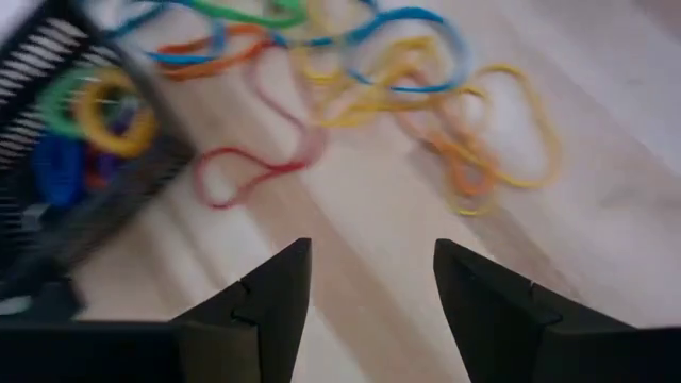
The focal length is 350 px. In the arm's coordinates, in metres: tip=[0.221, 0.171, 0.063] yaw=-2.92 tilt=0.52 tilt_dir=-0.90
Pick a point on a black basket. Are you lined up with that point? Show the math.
Black basket: pixel (57, 43)
Spot straight below the gripper: (395, 243)
Gap right in the picture ≈ -0.184 m
Gap up in the picture ≈ 0.111 m
Picture right, in the arm's axes = (cos(yaw), sin(yaw)) = (cos(-2.92), sin(-2.92)) = (-0.976, -0.220)
Picture up, in the arm's axes = (-sin(yaw), cos(yaw)) = (0.220, -0.976)
Move = gap right × picture right + gap up × picture up = -0.184 × (-0.976, -0.220) + 0.111 × (0.220, -0.976) = (0.204, -0.068) m
New position = tip + move = (0.221, 0.171) + (0.204, -0.068) = (0.425, 0.103) m
Length of the move = √(0.204² + (-0.068)²) = 0.215 m
Lined up (within 0.02 m)? 0.215 ≥ 0.02, so no
